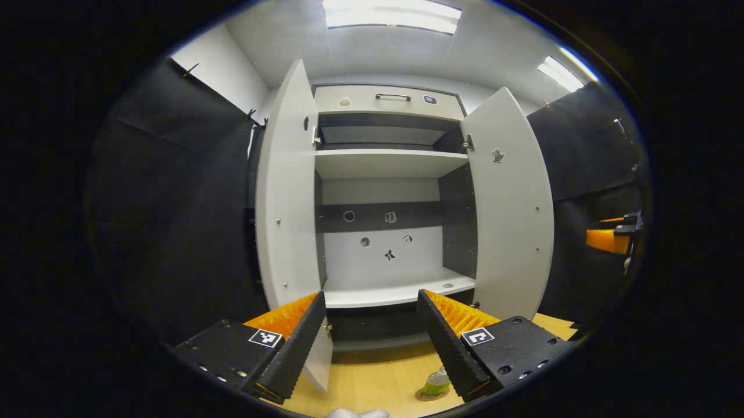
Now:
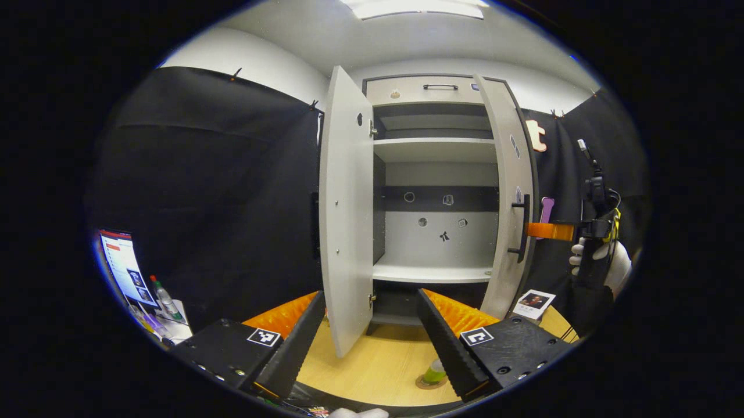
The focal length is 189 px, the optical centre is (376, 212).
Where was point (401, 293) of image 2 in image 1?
[355, 317]
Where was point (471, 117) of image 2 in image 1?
[420, 131]
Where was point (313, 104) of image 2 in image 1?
[249, 114]
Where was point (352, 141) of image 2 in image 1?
[296, 148]
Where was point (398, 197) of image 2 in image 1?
[337, 216]
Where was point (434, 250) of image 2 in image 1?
[381, 270]
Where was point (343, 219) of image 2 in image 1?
[289, 246]
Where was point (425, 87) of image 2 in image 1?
[377, 96]
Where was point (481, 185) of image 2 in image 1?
[426, 200]
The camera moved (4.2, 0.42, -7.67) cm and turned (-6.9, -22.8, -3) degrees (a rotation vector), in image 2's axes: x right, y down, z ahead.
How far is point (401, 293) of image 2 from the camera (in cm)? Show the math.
Match in image 1: (355, 317)
Lens distortion: too large to triangulate
Estimated depth: about 75.5 cm
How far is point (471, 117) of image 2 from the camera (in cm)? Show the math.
Match in image 1: (420, 131)
Lens distortion: too large to triangulate
Estimated depth: about 52.5 cm
